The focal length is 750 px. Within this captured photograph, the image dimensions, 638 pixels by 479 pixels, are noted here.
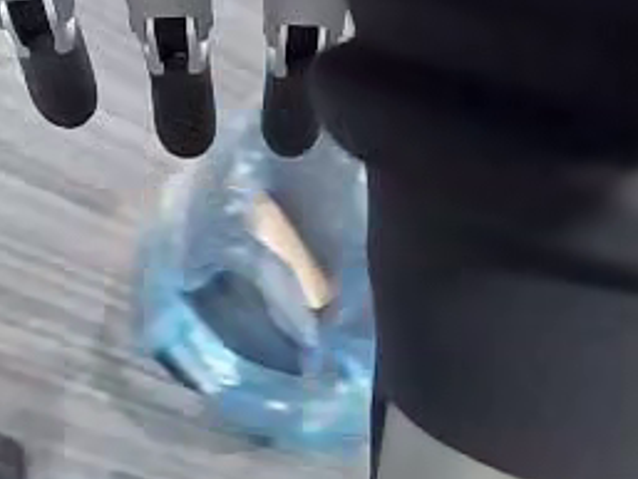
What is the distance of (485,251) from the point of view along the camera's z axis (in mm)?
69

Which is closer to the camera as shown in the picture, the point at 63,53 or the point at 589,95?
the point at 589,95

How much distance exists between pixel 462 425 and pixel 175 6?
95 mm

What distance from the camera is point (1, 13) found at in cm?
14.4

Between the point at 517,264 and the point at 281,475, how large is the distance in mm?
633

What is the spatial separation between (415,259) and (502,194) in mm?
13

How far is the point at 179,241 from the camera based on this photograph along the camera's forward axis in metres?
0.442

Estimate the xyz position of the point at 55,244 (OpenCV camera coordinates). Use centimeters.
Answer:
(-21.5, 0.4, 61.1)

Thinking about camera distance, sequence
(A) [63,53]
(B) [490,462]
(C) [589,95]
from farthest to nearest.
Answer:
(A) [63,53] → (B) [490,462] → (C) [589,95]

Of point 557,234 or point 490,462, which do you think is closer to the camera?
point 557,234

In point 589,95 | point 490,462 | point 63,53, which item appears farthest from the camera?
point 63,53

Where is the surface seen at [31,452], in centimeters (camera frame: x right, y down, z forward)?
(-21.9, 16.3, 56.7)

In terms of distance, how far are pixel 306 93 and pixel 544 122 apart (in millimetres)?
85

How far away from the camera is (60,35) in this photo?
0.504 feet

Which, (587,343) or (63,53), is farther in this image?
(63,53)

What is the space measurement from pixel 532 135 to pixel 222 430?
2.029ft

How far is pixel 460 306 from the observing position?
7.4 cm

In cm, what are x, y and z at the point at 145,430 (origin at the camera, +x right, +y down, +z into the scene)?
(-14.3, 15.7, 61.3)

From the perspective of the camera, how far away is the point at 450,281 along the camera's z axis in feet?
0.239

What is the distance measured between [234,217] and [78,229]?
22.4 centimetres

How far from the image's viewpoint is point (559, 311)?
70 millimetres

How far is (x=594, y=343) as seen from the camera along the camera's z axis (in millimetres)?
72

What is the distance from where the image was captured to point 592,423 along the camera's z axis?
0.256 ft
